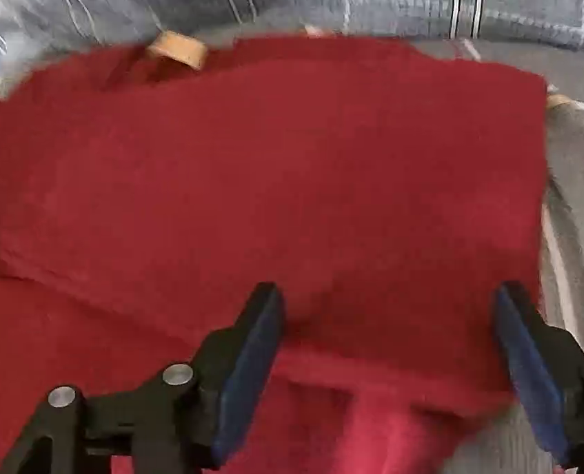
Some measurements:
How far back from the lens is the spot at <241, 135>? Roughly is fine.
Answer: 16 cm
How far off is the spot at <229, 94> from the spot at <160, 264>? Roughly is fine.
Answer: 8 cm
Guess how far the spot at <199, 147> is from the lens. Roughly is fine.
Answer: 17 cm
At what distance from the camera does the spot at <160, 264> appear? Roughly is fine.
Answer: 15 cm
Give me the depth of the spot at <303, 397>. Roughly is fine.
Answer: 12 cm
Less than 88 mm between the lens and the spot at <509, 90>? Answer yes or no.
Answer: no
